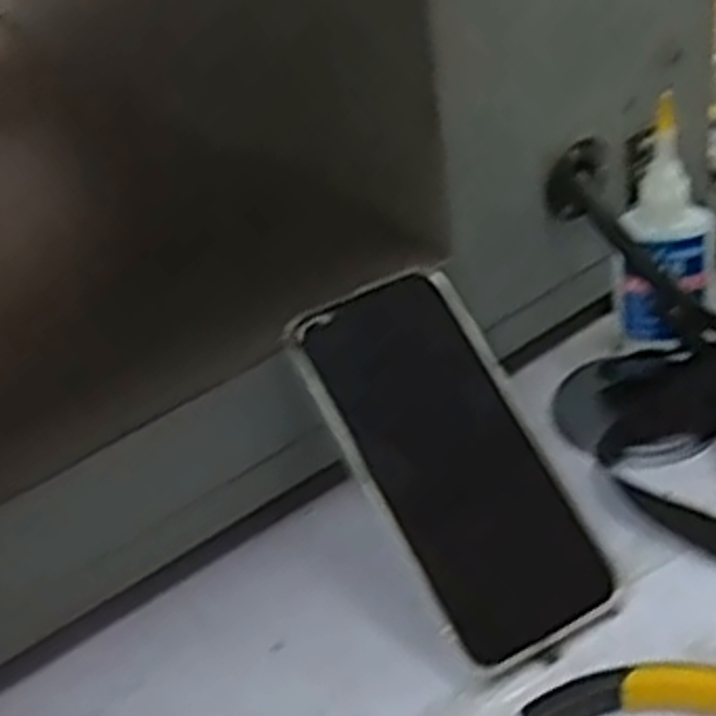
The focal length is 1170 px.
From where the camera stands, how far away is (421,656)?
462 mm

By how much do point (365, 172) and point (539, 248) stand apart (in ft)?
0.299

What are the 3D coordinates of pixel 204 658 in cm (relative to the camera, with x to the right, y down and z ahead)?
(-6.2, 12.2, 47.1)

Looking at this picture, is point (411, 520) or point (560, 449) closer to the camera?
point (411, 520)

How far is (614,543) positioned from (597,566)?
39mm

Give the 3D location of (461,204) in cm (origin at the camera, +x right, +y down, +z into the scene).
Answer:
(4.5, -6.7, 51.1)

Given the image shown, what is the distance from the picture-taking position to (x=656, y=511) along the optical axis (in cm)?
50.4

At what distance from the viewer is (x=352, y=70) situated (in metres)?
0.521

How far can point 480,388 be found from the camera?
490mm

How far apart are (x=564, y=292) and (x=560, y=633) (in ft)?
0.603

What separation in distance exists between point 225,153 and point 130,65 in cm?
10.8

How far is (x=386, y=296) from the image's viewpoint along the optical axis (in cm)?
50.0

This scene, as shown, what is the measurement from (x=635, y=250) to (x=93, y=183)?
282 millimetres

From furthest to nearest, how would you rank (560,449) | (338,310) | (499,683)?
(560,449) > (338,310) > (499,683)

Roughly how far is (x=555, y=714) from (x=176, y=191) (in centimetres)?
32.7

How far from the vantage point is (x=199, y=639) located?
1.574ft

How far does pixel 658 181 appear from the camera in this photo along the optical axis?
1.793 feet

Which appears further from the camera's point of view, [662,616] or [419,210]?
[419,210]

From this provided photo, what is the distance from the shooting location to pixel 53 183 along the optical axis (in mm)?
626

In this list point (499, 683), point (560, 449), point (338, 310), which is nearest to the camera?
point (499, 683)

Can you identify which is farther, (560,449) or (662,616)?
(560,449)

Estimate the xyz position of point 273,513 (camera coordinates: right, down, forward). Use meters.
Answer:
(-0.038, 0.070, 0.524)

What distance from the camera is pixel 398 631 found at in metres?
0.472
